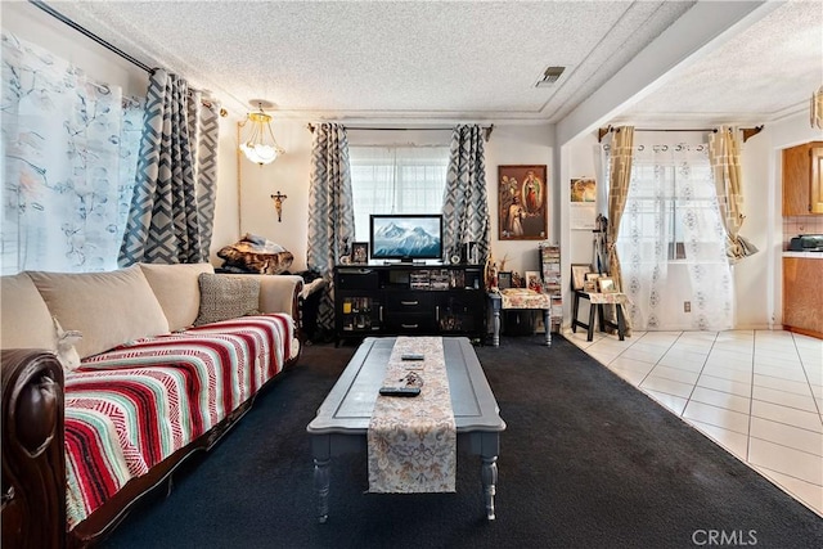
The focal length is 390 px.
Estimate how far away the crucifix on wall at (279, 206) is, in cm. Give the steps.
Opposite edges: (273, 193), (281, 222)
Physical size across the line of sight ≈ 32.9 cm
Size in the image = √((281 − 273)² + (222 − 193)²) = 30 px
Depth = focal length × physical size ÷ size in the image = 390 × 32.9 ÷ 30 = 427.7 cm
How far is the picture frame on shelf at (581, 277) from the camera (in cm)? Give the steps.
Opposite edges: (580, 264), (580, 289)
Physical size across the line of sight ≈ 28.6 cm
Size in the image = 289 − 264 = 25 px
Depth = focal length × physical size ÷ size in the image = 390 × 28.6 ÷ 25 = 446.2 cm
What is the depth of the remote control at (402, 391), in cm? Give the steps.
Opposite edges: (378, 391), (420, 393)
Physical size across the line of sight ≈ 16.8 cm
Size in the image = √((420 − 378)² + (393 − 391)²) = 42 px
Depth = focal length × physical size ÷ size in the image = 390 × 16.8 ÷ 42 = 156.0 cm
